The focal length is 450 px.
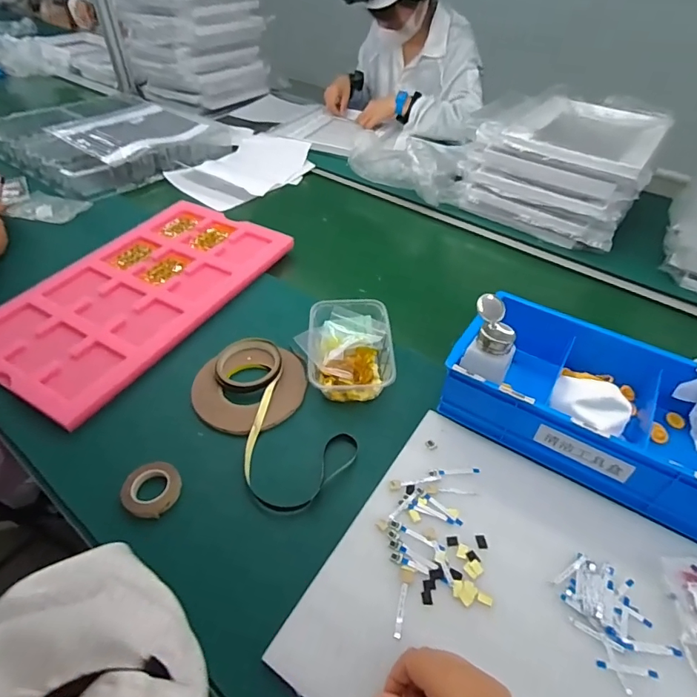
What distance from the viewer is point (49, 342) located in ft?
2.296

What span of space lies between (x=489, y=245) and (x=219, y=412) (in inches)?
28.57

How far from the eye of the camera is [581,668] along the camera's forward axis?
399 mm

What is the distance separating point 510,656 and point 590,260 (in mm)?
755

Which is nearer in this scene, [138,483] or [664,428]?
[138,483]

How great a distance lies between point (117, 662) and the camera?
7.61 inches

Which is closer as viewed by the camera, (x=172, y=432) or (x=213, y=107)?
(x=172, y=432)

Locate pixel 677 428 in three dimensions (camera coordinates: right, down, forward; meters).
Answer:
(0.427, 0.104, 0.590)

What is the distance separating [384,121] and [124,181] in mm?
715

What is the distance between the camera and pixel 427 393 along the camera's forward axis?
617 millimetres

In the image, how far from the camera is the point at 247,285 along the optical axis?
786mm

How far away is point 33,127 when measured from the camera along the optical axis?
1269 millimetres

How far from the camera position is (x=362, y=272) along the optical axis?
902mm

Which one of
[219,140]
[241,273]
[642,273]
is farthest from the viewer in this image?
[219,140]

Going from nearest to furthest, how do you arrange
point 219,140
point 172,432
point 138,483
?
point 138,483, point 172,432, point 219,140

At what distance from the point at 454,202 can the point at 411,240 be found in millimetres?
121

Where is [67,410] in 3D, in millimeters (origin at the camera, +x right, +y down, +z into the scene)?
(-367, 81, 595)

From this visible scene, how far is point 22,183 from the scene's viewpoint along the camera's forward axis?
1.104 meters

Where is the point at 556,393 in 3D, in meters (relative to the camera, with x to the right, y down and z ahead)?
(0.267, 0.058, 0.583)

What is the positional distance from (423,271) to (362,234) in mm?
156

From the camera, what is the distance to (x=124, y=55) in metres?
1.452

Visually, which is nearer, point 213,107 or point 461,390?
point 461,390

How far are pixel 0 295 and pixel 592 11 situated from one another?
66.21 inches
